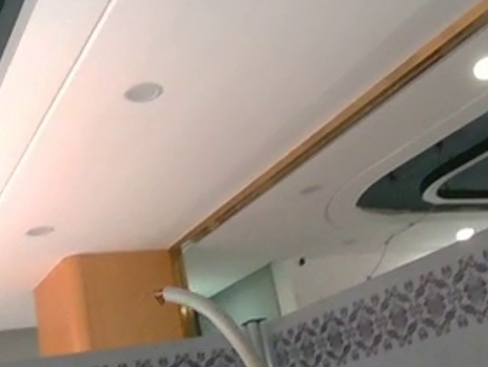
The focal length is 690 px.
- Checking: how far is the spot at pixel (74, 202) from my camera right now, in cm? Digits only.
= 330.6
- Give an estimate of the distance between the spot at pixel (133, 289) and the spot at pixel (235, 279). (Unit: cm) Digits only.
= 137.6
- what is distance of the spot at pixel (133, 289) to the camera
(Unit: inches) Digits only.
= 161.6
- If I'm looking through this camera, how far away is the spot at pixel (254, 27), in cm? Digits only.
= 226.0
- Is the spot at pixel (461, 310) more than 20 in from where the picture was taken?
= Yes.
